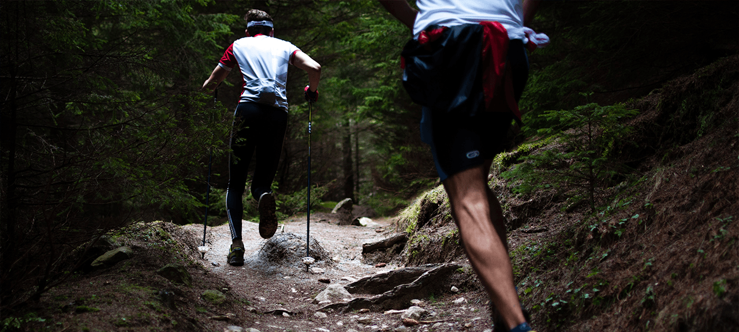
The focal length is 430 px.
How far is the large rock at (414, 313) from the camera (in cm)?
300.0
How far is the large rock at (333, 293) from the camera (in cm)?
354.9
